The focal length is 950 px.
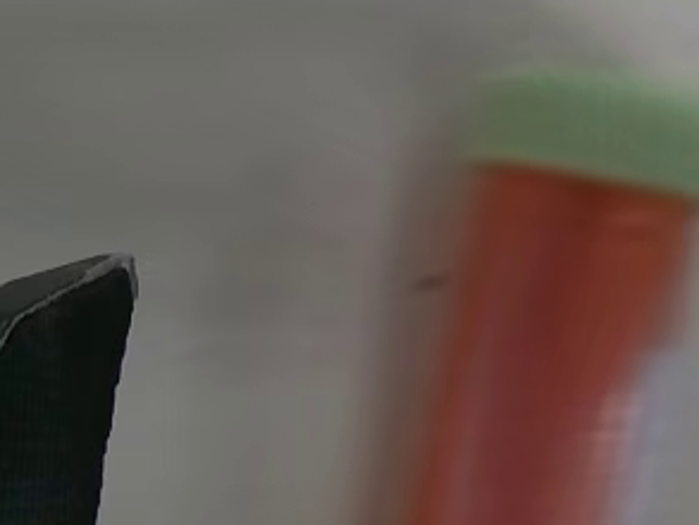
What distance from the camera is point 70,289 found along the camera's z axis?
0.083 metres

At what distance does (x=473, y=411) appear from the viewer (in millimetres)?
129

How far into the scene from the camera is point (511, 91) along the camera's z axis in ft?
0.425

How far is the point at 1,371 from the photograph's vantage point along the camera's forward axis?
70 millimetres

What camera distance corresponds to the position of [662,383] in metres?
0.132
